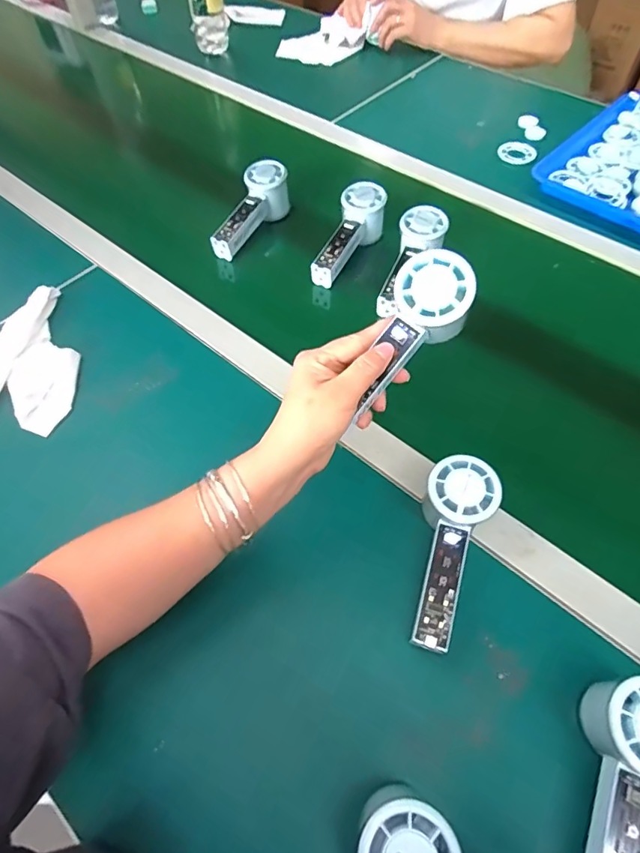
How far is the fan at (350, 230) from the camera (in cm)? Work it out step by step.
Edges: (375, 183), (328, 289)
Physical size ~ 15.0 cm
Size in pixels = sqrt((375 - 328)**2 + (289 - 183)**2) = 116 px
Focal length ~ 490 px
Depth = focal length * physical size / size in pixels = 490 * 15.0 / 116 = 63.4 cm
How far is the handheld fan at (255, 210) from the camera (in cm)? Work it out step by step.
Edges: (280, 162), (228, 262)
Physical size ~ 15.5 cm
Size in pixels = sqrt((280 - 228)**2 + (262 - 162)**2) = 113 px
Depth = focal length * physical size / size in pixels = 490 * 15.5 / 113 = 67.2 cm
